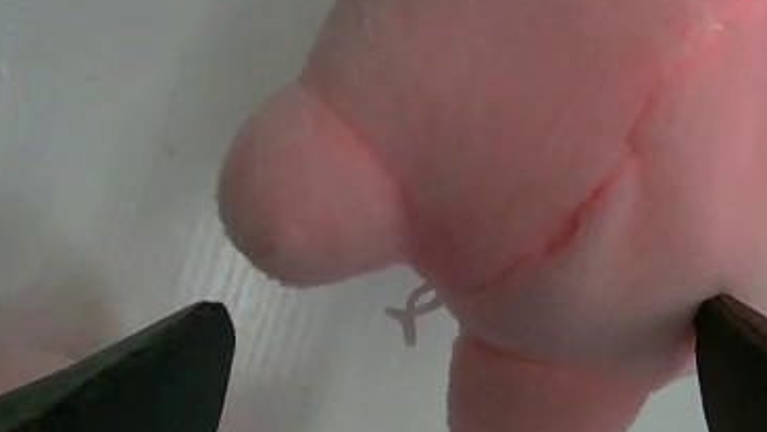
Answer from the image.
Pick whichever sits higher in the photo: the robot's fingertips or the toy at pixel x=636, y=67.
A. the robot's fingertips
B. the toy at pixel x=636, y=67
B

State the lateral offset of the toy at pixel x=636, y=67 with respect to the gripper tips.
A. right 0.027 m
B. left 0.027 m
A

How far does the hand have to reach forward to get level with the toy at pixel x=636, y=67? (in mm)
13 mm

